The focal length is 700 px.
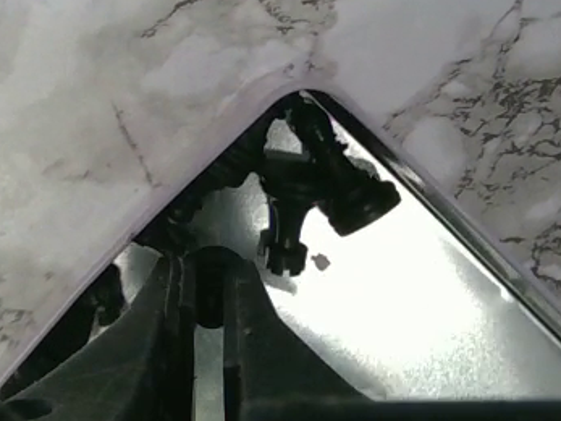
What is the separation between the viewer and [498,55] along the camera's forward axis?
0.192 metres

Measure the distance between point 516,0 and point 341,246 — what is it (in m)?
0.081

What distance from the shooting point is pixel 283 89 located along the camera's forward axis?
18.6 cm

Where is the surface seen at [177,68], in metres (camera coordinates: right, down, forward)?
(-0.027, -0.037, 0.182)

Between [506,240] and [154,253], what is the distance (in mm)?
99

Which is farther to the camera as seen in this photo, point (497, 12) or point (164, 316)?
point (497, 12)

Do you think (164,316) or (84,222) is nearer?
(164,316)

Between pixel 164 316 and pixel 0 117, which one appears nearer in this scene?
pixel 164 316

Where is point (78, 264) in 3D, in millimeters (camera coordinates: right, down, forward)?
(-55, 15, 190)

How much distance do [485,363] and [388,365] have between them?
0.095ft

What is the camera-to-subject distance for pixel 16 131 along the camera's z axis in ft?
0.592

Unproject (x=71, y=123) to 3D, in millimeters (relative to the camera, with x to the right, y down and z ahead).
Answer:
(-55, -23, 182)

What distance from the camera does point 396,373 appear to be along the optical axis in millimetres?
208

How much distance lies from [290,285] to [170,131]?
0.054 m

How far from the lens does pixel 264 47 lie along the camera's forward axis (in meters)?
0.184

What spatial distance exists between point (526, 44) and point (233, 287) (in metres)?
0.118

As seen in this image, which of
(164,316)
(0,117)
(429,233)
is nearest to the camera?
(164,316)

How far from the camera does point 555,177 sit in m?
0.202

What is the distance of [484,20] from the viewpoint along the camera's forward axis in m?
0.190

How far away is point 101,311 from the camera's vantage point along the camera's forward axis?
18.9 centimetres

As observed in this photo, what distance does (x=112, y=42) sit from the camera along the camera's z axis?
17.9 cm

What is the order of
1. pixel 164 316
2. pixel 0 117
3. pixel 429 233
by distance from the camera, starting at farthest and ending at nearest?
pixel 429 233
pixel 0 117
pixel 164 316

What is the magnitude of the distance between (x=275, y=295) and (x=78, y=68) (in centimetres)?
8.1
